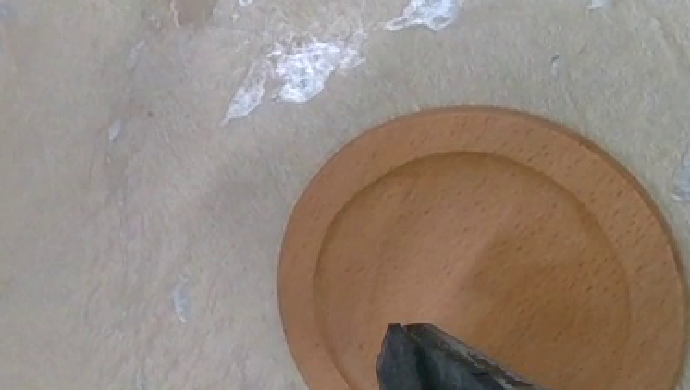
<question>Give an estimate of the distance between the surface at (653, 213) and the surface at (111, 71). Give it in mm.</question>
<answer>141 mm</answer>
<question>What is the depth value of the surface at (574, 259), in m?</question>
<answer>0.181 m</answer>
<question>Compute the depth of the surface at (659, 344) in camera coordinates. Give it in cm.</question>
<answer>17.6 cm</answer>
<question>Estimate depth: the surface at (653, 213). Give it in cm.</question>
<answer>17.3 cm</answer>
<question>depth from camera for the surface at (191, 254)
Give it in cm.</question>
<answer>21.8 cm</answer>
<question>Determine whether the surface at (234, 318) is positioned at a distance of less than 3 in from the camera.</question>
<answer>No</answer>
